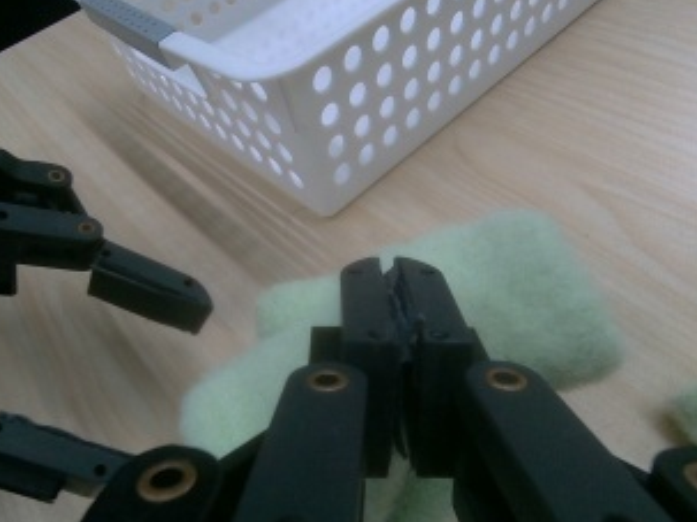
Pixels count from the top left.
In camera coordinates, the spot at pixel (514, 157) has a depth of 9.3 inches.
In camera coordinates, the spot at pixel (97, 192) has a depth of 10.9 inches.
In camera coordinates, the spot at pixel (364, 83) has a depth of 7.6 inches.
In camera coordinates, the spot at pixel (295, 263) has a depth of 8.7 inches.
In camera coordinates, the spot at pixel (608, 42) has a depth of 10.8 inches.
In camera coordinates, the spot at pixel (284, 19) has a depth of 14.0 inches.
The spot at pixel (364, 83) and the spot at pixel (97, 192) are 6.7 inches apart.
